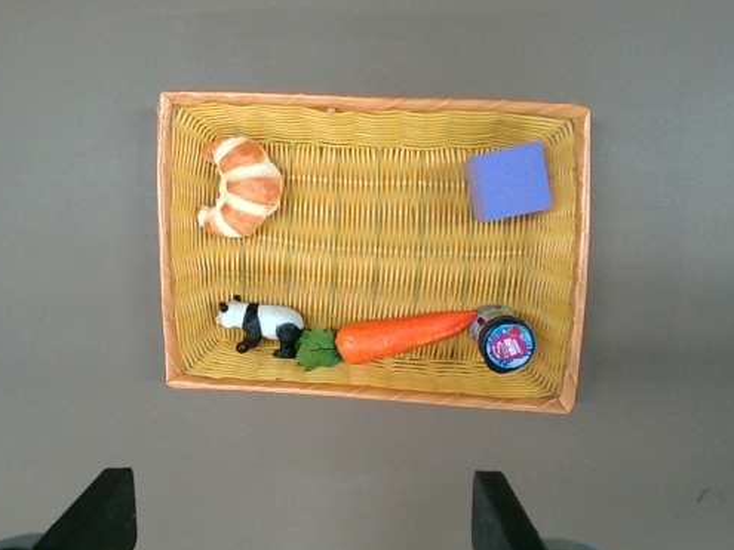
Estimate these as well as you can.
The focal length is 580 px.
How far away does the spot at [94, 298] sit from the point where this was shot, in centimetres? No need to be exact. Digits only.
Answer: 61
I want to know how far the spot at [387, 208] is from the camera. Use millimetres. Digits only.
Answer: 594
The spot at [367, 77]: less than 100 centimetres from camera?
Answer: Yes
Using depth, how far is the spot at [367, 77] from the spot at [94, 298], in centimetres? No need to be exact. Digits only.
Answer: 37
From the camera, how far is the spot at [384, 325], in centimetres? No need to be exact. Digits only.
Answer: 58
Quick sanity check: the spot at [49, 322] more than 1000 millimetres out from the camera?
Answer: No
